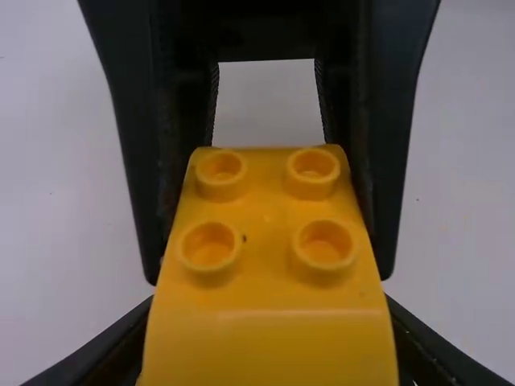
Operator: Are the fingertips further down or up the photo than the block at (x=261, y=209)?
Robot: Down.
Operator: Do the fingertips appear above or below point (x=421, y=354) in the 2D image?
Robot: Above.
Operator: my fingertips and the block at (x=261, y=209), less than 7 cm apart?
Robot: Yes.
